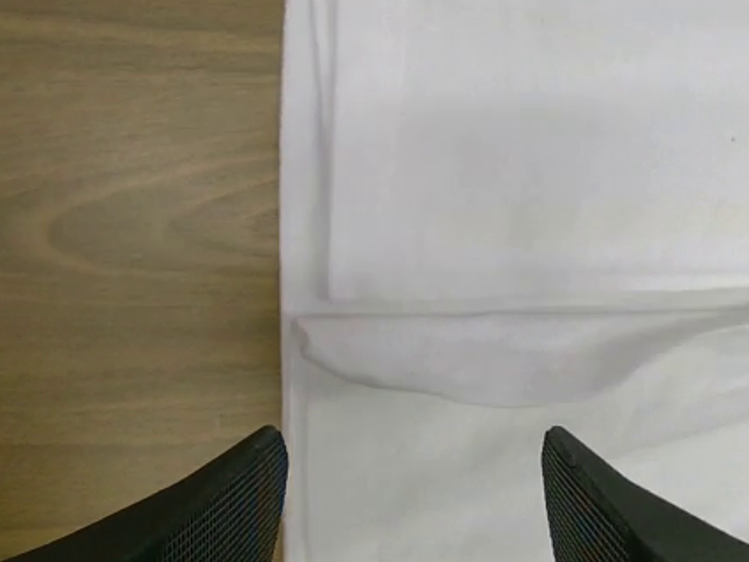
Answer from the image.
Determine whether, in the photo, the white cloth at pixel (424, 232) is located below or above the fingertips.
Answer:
above
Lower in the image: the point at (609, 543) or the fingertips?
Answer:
the point at (609, 543)
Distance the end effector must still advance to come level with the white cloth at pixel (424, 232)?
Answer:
7.8 centimetres
